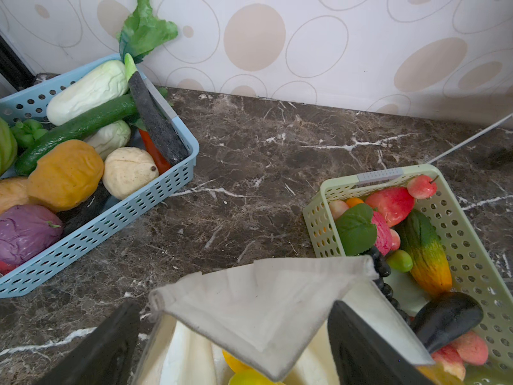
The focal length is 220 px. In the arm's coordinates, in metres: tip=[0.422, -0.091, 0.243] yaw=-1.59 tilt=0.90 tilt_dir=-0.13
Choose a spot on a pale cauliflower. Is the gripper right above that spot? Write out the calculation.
Pale cauliflower: pixel (128, 172)
Where the gripper would land: (208, 304)
Gap right in the picture ≈ -0.110 m
Gap up in the picture ≈ 0.146 m
Picture right, in the arm's axes = (cos(yaw), sin(yaw)) = (cos(-1.59), sin(-1.59)) = (-0.019, -1.000)
Picture up, in the arm's axes = (-sin(yaw), cos(yaw)) = (1.000, -0.019)
Move = gap right · picture right + gap up · picture up = -0.110 · (-0.019, -1.000) + 0.146 · (1.000, -0.019) = (0.148, 0.107) m
Goal = tip + move = (0.422, -0.091) + (0.148, 0.107) = (0.570, 0.016) m
Distance to move = √(0.148² + 0.107²) = 0.183 m
Lined up (within 0.02 m)? 0.183 ≥ 0.02, so no
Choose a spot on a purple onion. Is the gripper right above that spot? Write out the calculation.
Purple onion: pixel (22, 233)
Where the gripper would land: (208, 304)
Gap right in the picture ≈ -0.186 m
Gap up in the picture ≈ 0.062 m
Picture right, in the arm's axes = (cos(yaw), sin(yaw)) = (cos(-1.59), sin(-1.59)) = (-0.019, -1.000)
Picture up, in the arm's axes = (-sin(yaw), cos(yaw)) = (1.000, -0.019)
Move = gap right · picture right + gap up · picture up = -0.186 · (-0.019, -1.000) + 0.062 · (1.000, -0.019) = (0.066, 0.185) m
Goal = tip + move = (0.422, -0.091) + (0.066, 0.185) = (0.488, 0.094) m
Distance to move = √(0.066² + 0.185²) = 0.196 m
Lined up (within 0.02 m)? 0.196 ≥ 0.02, so no
